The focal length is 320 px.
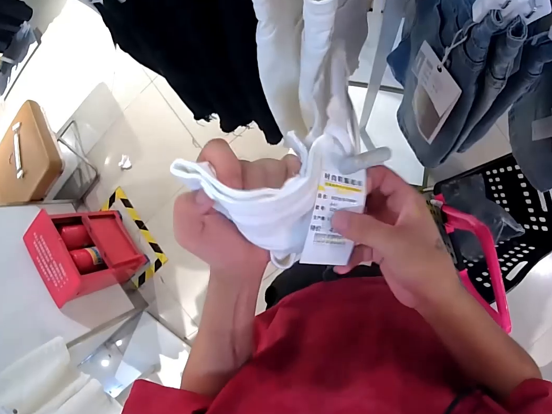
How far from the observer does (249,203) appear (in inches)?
7.87

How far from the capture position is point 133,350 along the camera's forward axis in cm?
162.6

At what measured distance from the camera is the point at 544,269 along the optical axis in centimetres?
122.4

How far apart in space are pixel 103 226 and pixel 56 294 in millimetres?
431

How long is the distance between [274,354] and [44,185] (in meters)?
1.54

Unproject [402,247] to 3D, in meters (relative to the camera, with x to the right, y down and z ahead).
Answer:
(0.096, 0.030, 0.230)

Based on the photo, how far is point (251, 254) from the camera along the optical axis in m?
0.26

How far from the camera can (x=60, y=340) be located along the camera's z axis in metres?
0.85

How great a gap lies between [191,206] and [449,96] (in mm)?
286

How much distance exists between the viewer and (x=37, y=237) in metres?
1.10

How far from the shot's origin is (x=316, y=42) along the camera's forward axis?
246 mm

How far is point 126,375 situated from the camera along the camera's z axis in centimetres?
161.2

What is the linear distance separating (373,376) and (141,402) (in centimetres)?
24.8

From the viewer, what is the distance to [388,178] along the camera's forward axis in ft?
0.85

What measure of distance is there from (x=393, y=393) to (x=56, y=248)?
1.33 m

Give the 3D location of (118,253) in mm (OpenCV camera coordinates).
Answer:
(-741, 208, 1375)

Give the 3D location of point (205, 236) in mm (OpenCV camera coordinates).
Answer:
(-53, 22, 238)
